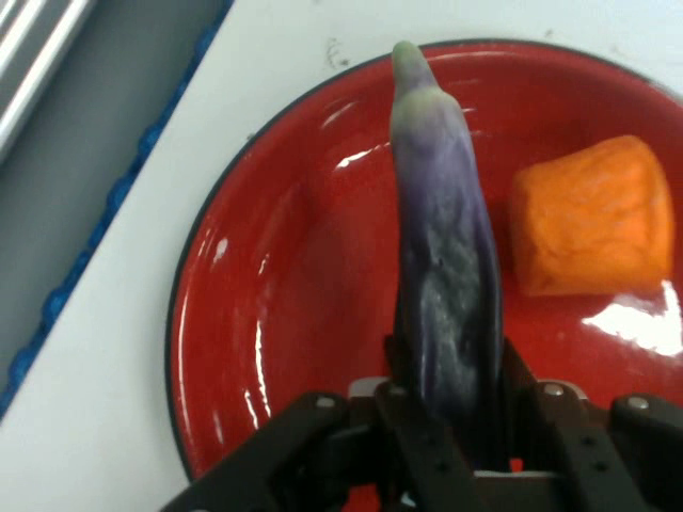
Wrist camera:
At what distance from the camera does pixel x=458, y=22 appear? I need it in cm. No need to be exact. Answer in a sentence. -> The image puts pixel x=458, y=22 at a depth of 31 centimetres.
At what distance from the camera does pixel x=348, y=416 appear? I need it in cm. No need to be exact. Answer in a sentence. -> The image puts pixel x=348, y=416 at a depth of 14 centimetres.
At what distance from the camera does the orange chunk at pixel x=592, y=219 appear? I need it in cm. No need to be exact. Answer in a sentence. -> The image puts the orange chunk at pixel x=592, y=219 at a depth of 23 centimetres.
